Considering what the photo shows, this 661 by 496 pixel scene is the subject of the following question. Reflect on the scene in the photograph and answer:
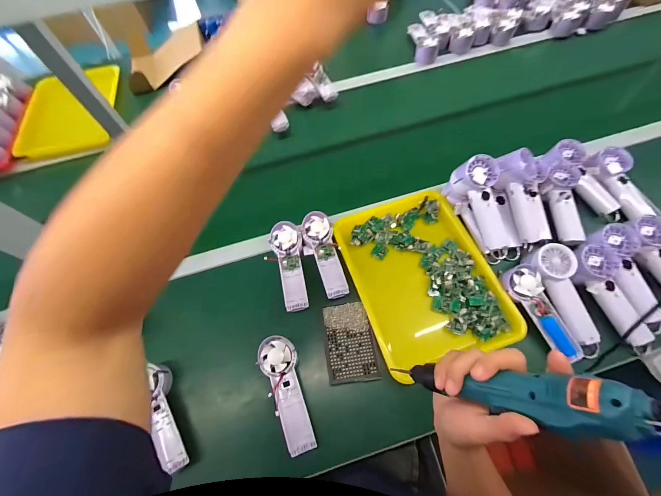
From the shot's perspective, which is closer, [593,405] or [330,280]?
[593,405]

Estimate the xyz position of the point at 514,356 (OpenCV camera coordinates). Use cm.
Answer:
(17.4, 10.3, 27.3)

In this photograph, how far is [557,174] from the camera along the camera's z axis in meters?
0.599

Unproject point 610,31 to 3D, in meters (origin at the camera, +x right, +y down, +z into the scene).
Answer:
(0.847, -0.655, 0.874)

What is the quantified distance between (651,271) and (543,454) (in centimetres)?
77.3

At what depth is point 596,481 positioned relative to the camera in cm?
84.7

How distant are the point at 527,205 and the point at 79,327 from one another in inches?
26.20

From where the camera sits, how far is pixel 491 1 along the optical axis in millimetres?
891

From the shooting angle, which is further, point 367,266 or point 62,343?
point 367,266

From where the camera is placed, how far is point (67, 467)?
16.4 cm

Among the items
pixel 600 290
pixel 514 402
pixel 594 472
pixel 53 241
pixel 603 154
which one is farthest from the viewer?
pixel 594 472

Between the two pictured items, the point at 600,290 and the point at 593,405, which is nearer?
the point at 593,405

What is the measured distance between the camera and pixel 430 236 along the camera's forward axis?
609 mm

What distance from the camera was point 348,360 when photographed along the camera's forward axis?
499 millimetres

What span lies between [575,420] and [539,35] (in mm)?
1138

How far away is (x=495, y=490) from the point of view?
33.7 cm

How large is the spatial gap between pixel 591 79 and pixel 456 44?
38.4 cm

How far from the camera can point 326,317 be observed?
527mm

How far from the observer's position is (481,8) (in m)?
0.890

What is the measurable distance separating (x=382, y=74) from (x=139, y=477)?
0.972 metres

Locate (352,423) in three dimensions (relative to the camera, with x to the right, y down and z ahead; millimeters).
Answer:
(40, 317, 521)

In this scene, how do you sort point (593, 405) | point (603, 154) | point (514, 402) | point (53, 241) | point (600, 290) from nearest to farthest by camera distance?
point (53, 241), point (593, 405), point (514, 402), point (600, 290), point (603, 154)

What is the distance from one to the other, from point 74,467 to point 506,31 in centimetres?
119.7
